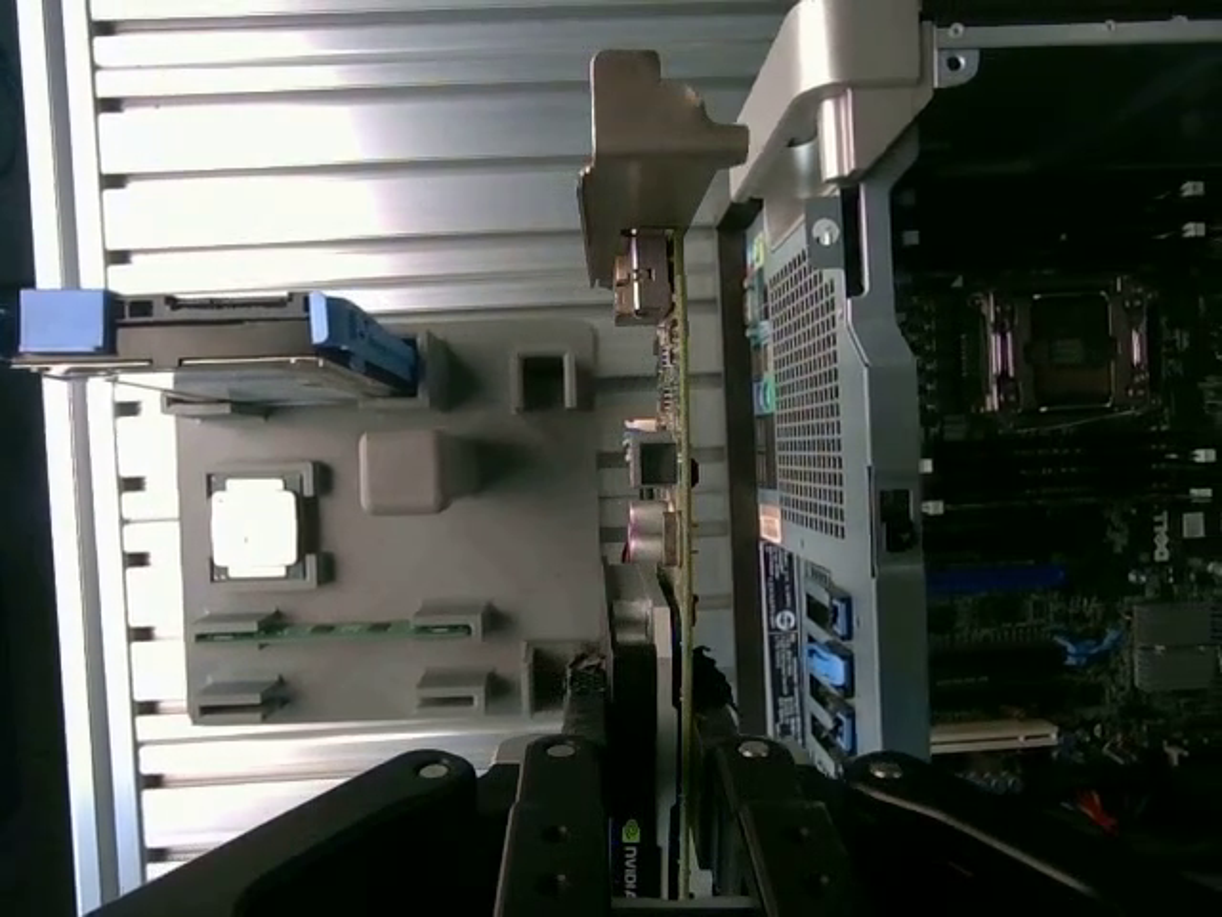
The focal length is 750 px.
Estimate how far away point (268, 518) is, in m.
0.375
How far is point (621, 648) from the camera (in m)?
0.136
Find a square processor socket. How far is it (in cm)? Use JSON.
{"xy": [1066, 342], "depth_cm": 38.8}
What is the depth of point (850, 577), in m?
0.258
